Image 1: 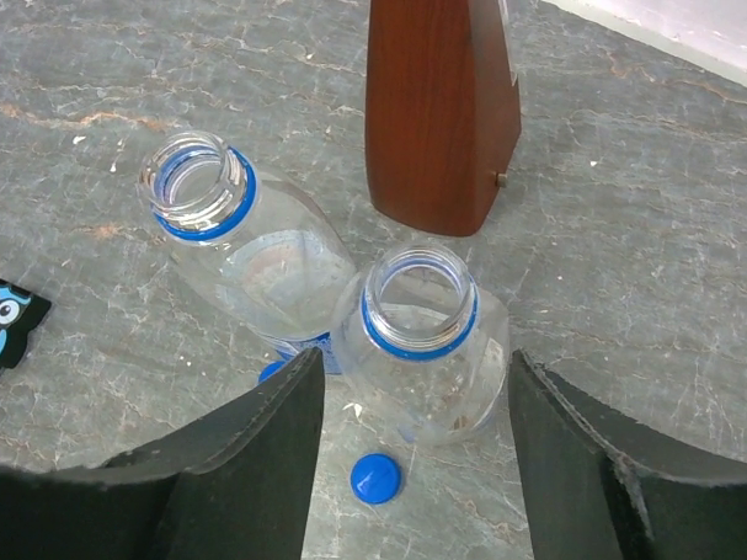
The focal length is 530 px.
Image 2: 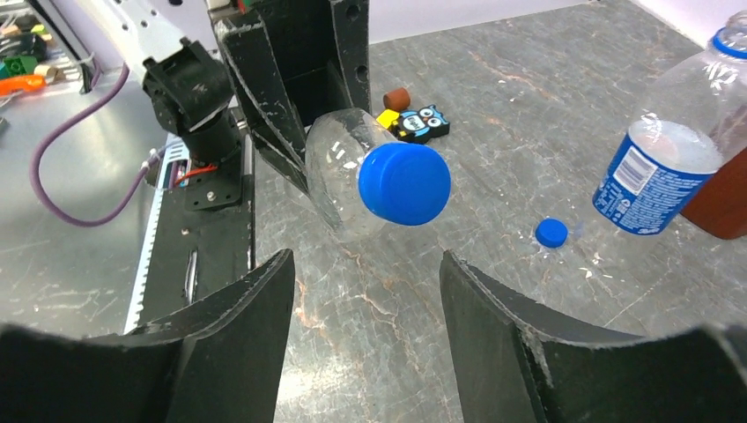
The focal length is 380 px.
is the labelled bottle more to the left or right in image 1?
left

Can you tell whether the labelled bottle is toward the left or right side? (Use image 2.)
right

